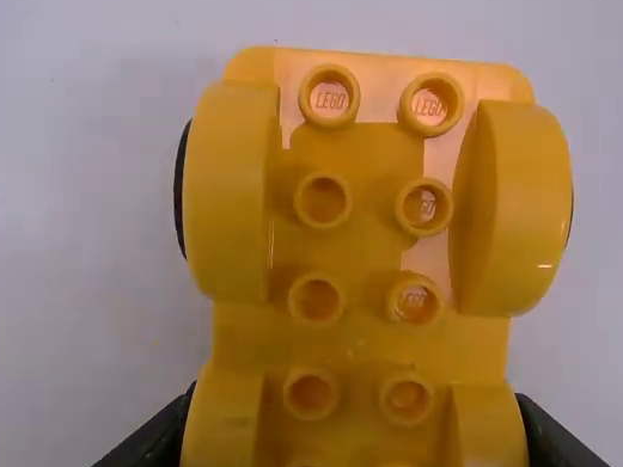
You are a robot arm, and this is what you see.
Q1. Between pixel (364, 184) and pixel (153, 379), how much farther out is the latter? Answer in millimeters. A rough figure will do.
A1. 39 mm

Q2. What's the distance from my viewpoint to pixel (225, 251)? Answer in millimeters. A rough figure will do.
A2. 69 mm

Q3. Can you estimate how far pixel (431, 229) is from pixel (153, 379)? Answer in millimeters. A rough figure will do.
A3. 80 mm

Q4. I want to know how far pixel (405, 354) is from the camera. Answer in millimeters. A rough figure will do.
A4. 77 mm

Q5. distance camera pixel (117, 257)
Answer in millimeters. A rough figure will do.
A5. 114 mm

